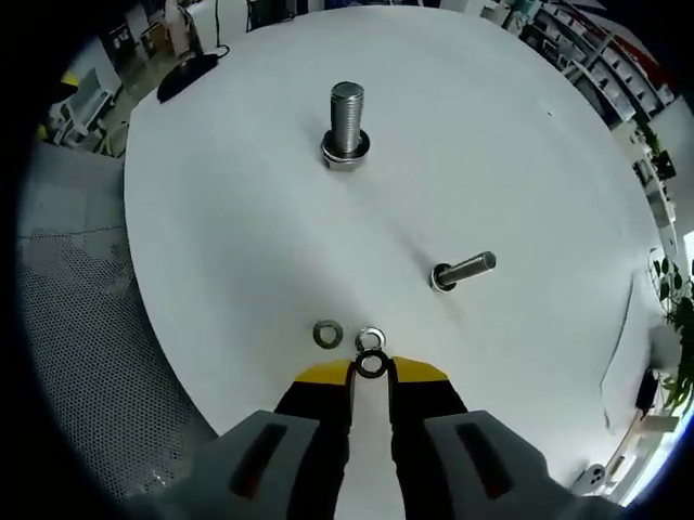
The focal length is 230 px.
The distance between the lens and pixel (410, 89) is 19.8 cm.
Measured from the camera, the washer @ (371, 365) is 12.2 cm away.
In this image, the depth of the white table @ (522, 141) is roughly 19.9 cm.
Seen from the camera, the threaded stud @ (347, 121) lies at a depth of 12.2 cm.
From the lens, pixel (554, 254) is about 16.9 cm away.
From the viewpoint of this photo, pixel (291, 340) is 13.7 cm away.
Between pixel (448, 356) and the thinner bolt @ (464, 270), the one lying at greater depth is pixel (448, 356).
